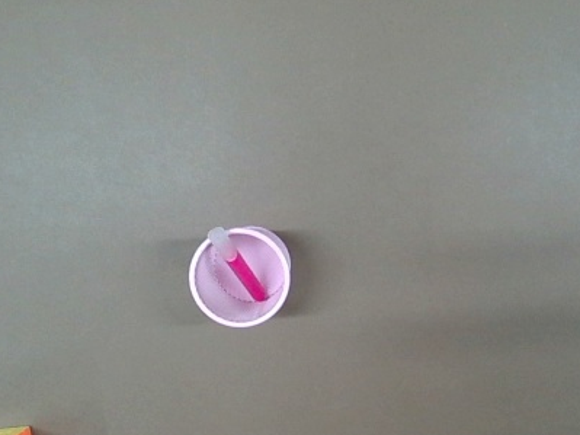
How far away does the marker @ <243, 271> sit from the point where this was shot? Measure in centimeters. Looks like 54.0 centimeters.
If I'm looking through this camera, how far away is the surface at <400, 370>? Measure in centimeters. I'd say 60.0 centimeters.
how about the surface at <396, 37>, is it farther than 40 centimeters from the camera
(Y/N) Y
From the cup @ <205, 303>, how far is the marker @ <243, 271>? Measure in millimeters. They're about 46 millimeters apart.
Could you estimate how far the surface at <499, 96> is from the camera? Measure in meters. Depth: 0.588 meters.
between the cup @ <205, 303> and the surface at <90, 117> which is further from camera Probably the surface at <90, 117>.
